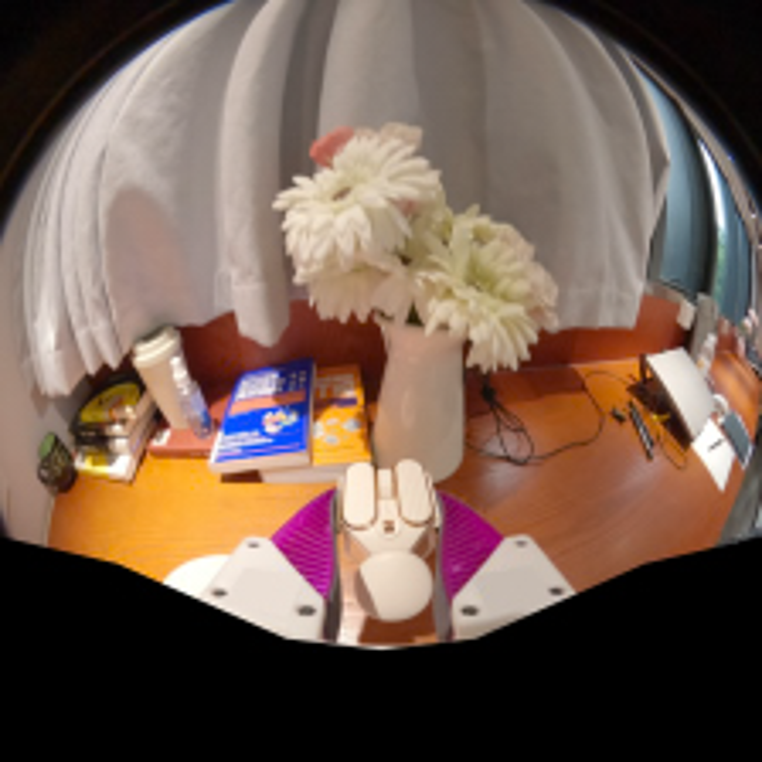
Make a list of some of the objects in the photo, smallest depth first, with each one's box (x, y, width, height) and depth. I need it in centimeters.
1. white flower: [272, 133, 167, 149], 15.9 cm
2. white flower: [415, 208, 143, 163], 20.1 cm
3. white flower: [306, 265, 78, 58], 22.9 cm
4. white vase: [371, 320, 95, 163], 32.0 cm
5. white paper cup: [133, 327, 54, 102], 32.2 cm
6. clear plastic bottle: [170, 357, 44, 82], 36.0 cm
7. red book: [146, 388, 85, 71], 38.4 cm
8. orange book: [262, 364, 109, 119], 39.1 cm
9. blue book: [208, 357, 108, 116], 40.8 cm
10. black cable: [466, 371, 221, 98], 45.9 cm

